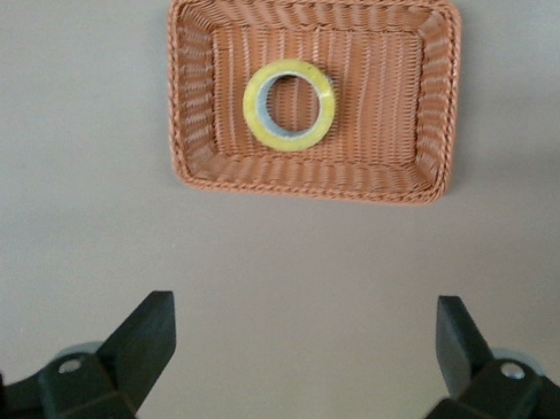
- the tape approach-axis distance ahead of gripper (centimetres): 39.5
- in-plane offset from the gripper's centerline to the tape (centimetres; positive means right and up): (-8.9, 8.4)
